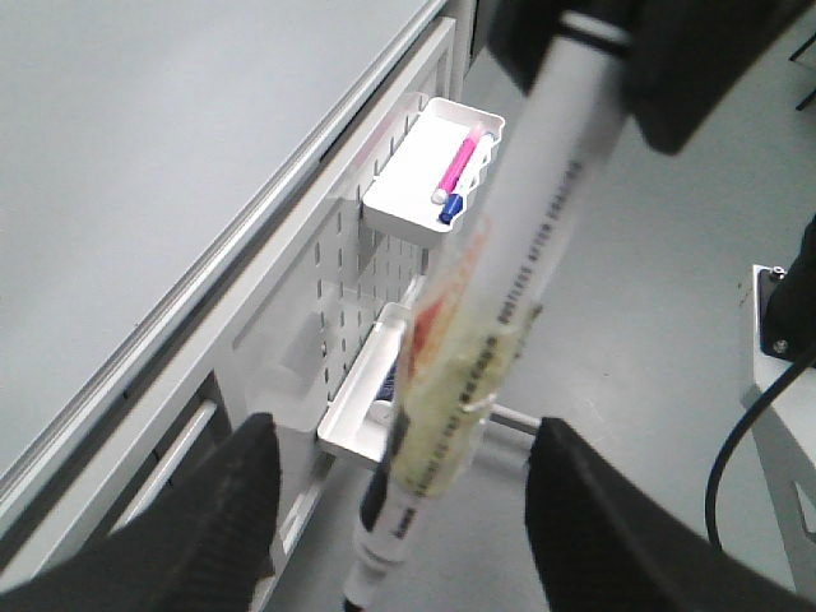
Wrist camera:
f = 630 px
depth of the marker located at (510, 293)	11 centimeters
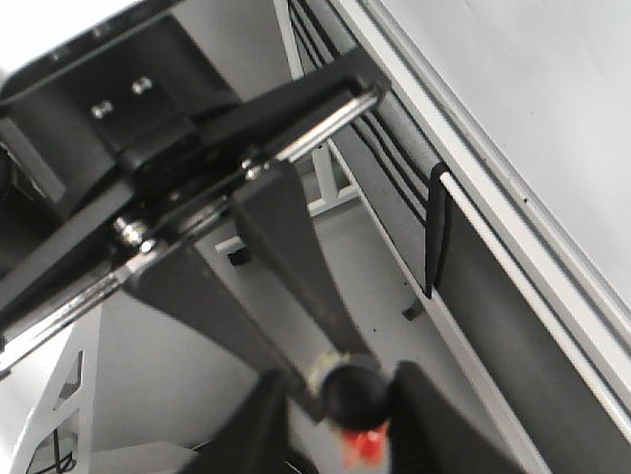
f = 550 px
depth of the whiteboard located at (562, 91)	28 centimeters
